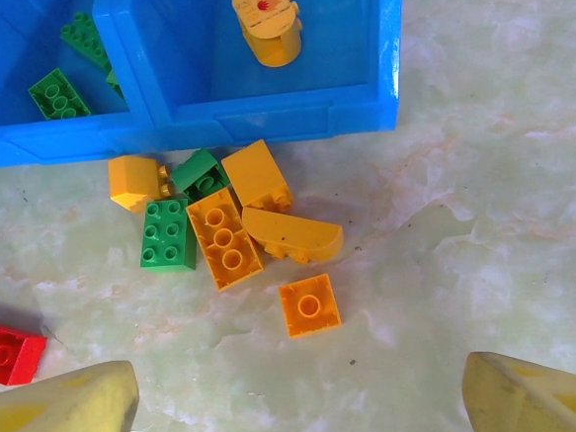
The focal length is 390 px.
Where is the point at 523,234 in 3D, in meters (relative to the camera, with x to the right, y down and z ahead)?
(0.148, 0.012, 0.239)

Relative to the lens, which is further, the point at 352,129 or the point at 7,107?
the point at 7,107

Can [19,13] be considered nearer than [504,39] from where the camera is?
No

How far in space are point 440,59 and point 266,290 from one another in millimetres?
215

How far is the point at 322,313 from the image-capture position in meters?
0.227

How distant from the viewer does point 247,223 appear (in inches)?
9.50

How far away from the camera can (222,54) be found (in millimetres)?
327

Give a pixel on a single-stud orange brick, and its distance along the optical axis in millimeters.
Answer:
(309, 304), 230 millimeters

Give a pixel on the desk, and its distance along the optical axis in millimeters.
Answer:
(487,234), 243 millimeters

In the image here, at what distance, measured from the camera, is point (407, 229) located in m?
0.253

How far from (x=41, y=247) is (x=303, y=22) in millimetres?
279

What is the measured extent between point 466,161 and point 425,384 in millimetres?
147

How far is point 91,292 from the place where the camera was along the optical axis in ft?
0.919

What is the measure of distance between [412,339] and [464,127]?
5.96 inches

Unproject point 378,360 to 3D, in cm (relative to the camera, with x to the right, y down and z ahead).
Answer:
(5.5, 8.8, 23.0)

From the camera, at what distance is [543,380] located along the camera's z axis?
0.237 feet

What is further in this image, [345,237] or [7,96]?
[7,96]

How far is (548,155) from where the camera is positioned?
0.252 metres

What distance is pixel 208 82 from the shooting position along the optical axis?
312 millimetres
